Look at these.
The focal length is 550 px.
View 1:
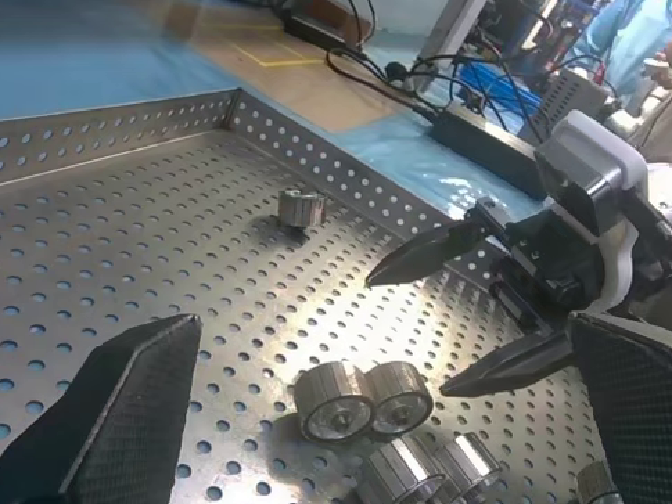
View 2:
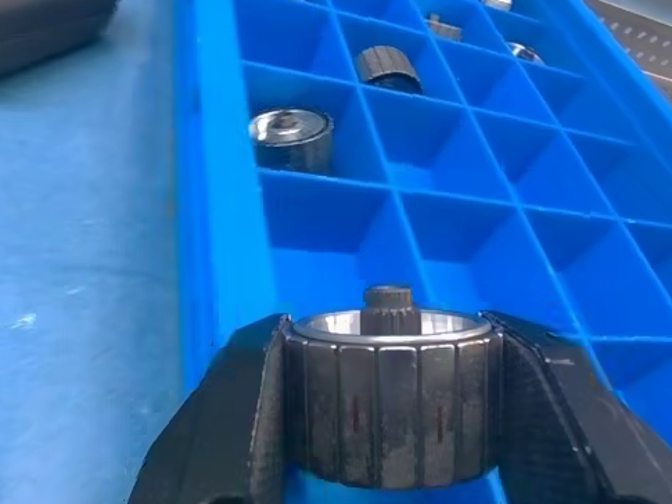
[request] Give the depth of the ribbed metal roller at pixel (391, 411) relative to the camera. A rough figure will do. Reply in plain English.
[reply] Approximately 3 in.
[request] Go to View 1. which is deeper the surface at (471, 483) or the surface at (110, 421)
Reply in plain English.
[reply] The surface at (471, 483).
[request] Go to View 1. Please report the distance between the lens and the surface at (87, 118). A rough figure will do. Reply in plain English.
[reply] Its depth is about 13 in.
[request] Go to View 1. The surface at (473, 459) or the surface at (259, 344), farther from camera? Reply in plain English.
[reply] The surface at (259, 344), it's more distant.
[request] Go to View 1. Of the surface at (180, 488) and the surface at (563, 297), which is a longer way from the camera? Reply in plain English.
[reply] The surface at (563, 297), I'd say.
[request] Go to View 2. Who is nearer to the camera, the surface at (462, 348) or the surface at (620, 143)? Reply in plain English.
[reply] It looks like the surface at (462, 348) is nearer.
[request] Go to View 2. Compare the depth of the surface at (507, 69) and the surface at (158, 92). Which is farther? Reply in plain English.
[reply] Probably the surface at (507, 69).
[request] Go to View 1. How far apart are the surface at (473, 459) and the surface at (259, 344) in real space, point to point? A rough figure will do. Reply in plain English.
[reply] About 5 in.
